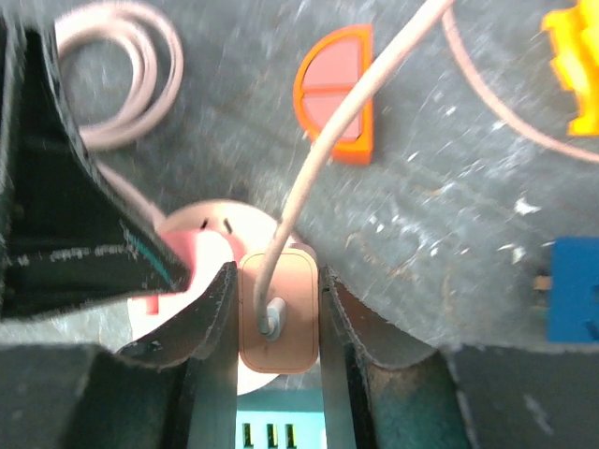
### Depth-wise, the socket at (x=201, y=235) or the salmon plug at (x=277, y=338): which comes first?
the salmon plug

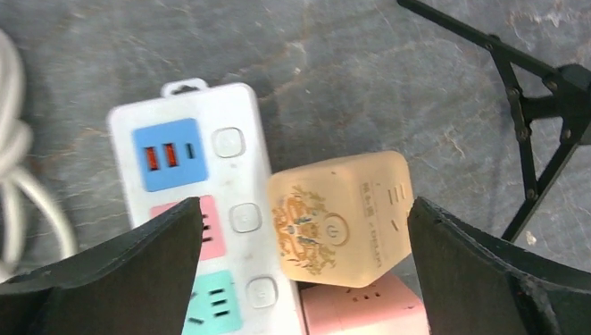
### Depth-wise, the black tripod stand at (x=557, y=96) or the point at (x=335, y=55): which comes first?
the black tripod stand at (x=557, y=96)

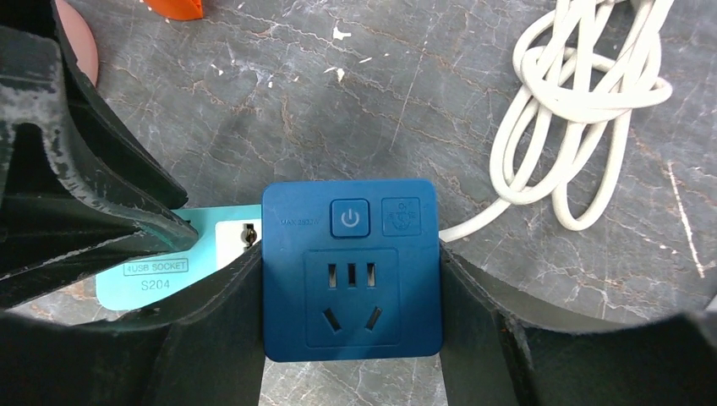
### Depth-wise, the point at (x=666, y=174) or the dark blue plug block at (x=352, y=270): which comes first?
the dark blue plug block at (x=352, y=270)

